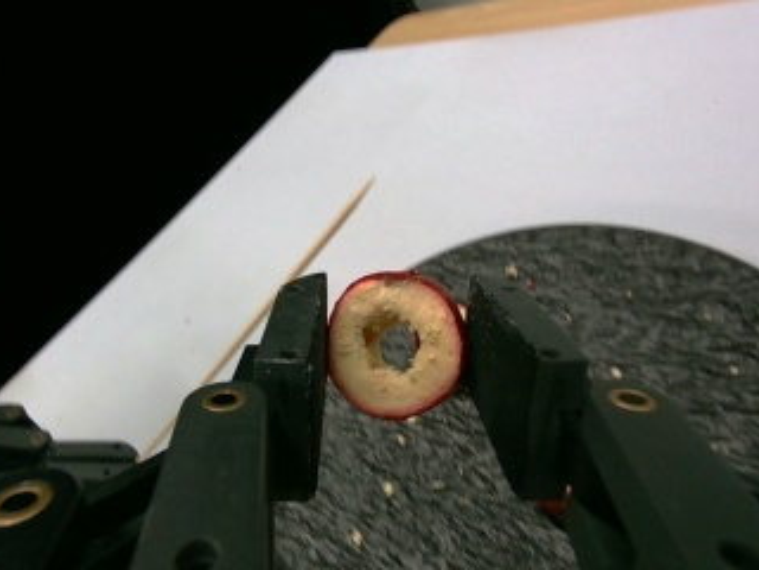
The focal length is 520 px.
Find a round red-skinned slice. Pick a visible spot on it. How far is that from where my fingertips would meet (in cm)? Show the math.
Where the fingertips would meet: pixel (395, 314), depth ~ 11.2 cm
Round red-skinned slice: pixel (392, 300), depth ~ 8.5 cm
Ahead = object depth - fingertip depth = 8.5 - 11.2 = -2.7 cm
Right of the fingertips ~ -0.3 cm
Down from the fingertips ~ -0.4 cm
Distance = sqrt(ahead**2 + right**2 + down**2) = sqrt((-2.7)**2 + (-0.3)**2 + (-0.4)**2) = 2.7 cm
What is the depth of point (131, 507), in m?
0.064
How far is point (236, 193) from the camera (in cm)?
47.3
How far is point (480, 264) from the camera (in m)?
0.235
